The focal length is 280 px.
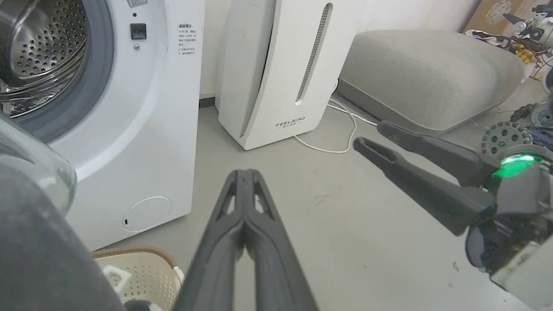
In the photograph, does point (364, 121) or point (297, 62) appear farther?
point (364, 121)

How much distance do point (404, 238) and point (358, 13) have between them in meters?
0.687

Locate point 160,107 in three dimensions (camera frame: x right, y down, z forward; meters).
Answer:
(-0.197, -0.082, 0.453)

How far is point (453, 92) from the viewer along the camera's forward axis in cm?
116.5

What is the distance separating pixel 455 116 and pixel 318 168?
2.579 feet

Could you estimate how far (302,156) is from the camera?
3.447 feet

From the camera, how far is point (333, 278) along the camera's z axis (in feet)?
2.255

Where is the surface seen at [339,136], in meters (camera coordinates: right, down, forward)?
(0.265, -0.078, 1.206)

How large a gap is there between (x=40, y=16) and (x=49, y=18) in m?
0.016

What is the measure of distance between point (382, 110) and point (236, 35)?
0.843 meters

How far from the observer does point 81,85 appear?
1.227ft

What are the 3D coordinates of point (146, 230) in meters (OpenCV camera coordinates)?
(-0.313, 0.182, 0.630)

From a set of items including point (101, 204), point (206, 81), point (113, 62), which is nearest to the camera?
point (113, 62)

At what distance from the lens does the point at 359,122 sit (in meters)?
1.342

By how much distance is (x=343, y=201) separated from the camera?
912mm

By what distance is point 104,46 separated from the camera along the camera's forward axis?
1.174 ft

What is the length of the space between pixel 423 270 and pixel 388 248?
10.1cm

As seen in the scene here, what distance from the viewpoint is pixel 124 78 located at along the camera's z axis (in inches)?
15.91

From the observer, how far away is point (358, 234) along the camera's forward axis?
0.819 meters

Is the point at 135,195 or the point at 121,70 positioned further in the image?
the point at 135,195

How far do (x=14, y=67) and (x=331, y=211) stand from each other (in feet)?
3.002

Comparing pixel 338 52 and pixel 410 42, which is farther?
pixel 410 42

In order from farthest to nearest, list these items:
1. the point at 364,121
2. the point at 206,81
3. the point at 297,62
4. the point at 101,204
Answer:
the point at 364,121, the point at 206,81, the point at 297,62, the point at 101,204
